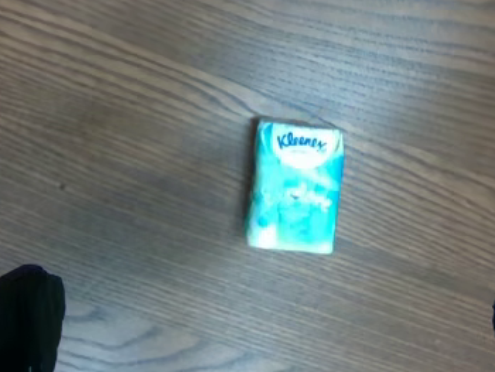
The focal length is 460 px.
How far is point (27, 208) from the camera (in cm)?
27.7
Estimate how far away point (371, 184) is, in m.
0.30
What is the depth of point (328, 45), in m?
0.30
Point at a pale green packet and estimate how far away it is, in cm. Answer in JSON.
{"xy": [299, 150], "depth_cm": 26.8}
